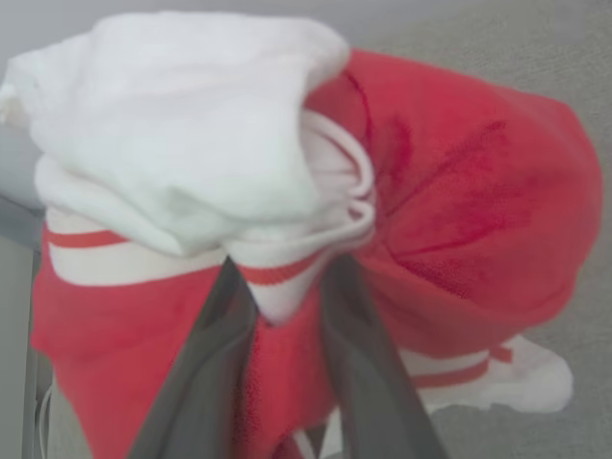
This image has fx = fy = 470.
As for the point at column 575, row 424 and the point at column 510, row 53, the farther away is the point at column 510, row 53.
As for the point at column 607, row 106 and the point at column 8, row 369, the farther away is the point at column 8, row 369.
As for the point at column 28, row 19 and the point at column 542, row 47, the farther away is the point at column 28, row 19.
The camera depth at the point at column 549, row 16 is 0.302 m.
A string stretched from the point at column 542, row 47 to the point at column 575, row 424 would measure 0.221 m.
